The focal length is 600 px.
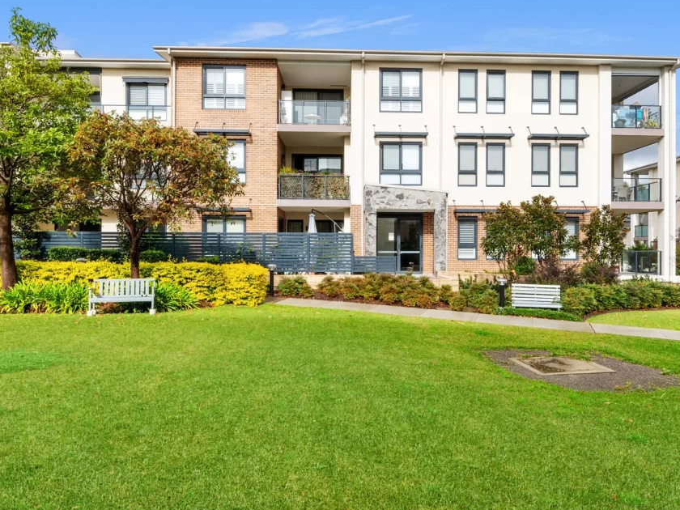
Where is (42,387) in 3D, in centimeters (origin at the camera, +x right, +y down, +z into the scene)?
(-333, 149, 685)

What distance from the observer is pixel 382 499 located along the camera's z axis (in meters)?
4.02

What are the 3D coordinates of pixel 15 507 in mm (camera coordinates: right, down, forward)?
(-2073, 1617, 3917)

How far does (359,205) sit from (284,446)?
19.9m

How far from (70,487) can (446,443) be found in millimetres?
2912

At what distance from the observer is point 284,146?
27218mm

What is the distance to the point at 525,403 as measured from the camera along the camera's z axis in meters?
6.33

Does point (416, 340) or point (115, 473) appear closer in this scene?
point (115, 473)

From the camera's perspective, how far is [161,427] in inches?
215

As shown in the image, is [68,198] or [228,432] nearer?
[228,432]

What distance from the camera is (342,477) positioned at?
437cm

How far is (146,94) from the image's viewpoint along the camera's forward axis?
25.8 meters

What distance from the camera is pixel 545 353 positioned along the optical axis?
31.7 feet

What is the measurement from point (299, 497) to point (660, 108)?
26298 mm

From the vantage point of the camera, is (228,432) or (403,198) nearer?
(228,432)

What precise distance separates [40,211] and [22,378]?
1131cm

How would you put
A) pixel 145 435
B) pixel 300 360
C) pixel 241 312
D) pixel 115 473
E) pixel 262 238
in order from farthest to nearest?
pixel 262 238 → pixel 241 312 → pixel 300 360 → pixel 145 435 → pixel 115 473

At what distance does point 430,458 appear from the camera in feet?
15.5

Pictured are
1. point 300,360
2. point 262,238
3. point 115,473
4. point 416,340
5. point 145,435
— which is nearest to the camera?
point 115,473

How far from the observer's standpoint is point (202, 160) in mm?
14970

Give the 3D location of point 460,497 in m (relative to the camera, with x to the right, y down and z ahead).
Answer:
(0.83, 1.67, 4.05)

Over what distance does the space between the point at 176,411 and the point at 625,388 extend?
534 cm

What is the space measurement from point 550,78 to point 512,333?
16933 millimetres
